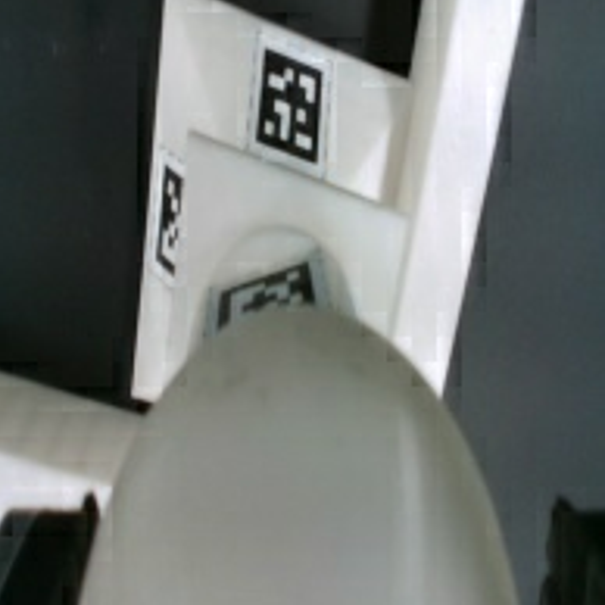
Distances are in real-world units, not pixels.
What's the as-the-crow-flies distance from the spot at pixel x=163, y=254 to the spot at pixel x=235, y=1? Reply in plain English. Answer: I get 5.5 cm.
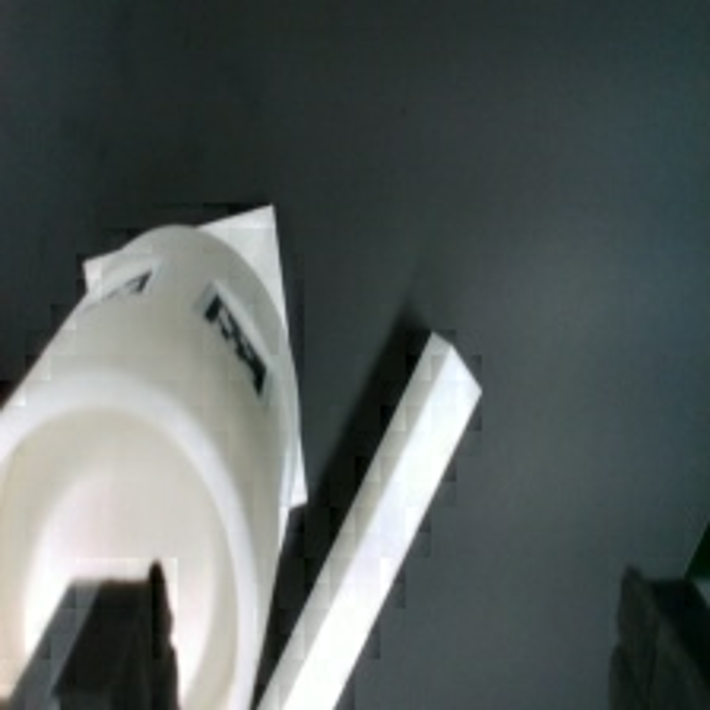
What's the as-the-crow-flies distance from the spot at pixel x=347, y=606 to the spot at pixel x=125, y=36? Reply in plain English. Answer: I get 18.2 cm.
